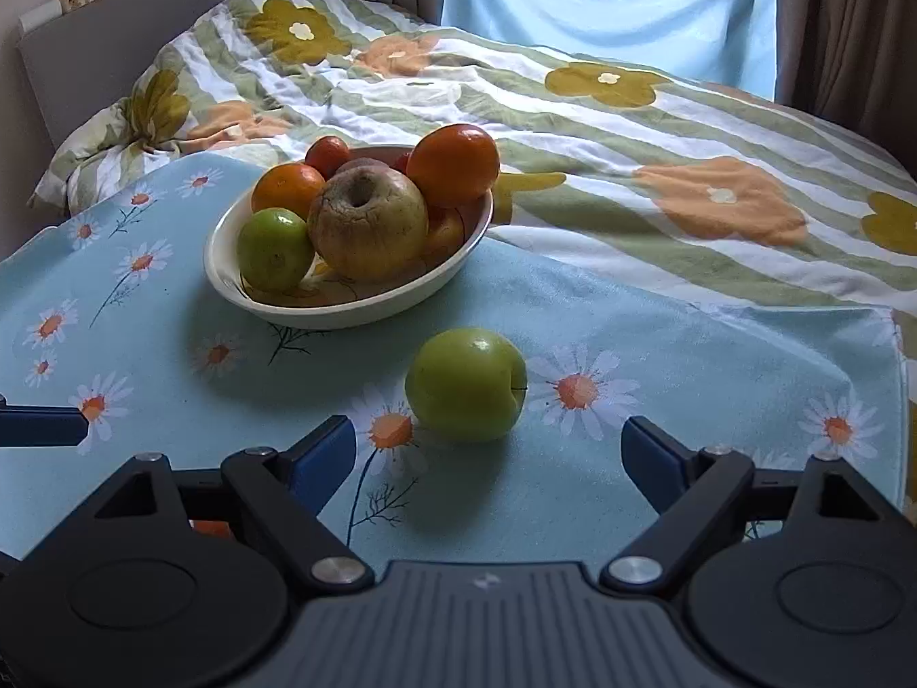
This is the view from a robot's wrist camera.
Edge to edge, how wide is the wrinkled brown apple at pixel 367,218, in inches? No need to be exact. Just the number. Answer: 3
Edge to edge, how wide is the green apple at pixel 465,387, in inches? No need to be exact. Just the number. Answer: 2
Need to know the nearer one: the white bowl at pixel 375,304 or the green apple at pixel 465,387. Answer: green apple
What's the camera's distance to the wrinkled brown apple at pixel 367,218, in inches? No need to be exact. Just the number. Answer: 11
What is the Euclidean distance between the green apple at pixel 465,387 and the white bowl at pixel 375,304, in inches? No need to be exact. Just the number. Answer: 3
